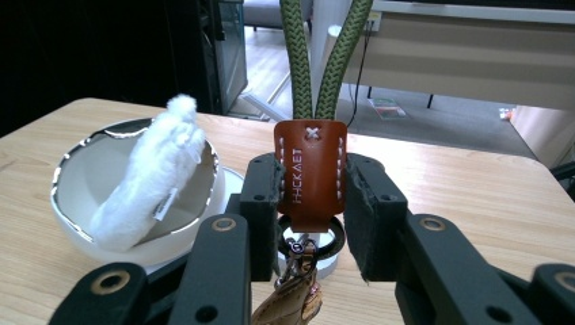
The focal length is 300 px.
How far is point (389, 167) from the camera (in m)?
0.412
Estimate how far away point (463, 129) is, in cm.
176.4
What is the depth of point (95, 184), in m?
0.284
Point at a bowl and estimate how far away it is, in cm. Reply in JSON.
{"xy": [90, 169], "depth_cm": 27.4}
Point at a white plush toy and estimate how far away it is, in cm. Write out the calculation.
Location: (166, 152)
Edges: (104, 249), (195, 111)
Span in pixels = √((195 − 104)² + (249 − 111)²) = 165 px
Actual span ≈ 11.8 cm
Depth = focal length × actual span / span in pixels = 300 × 11.8 / 165 = 21.5 cm
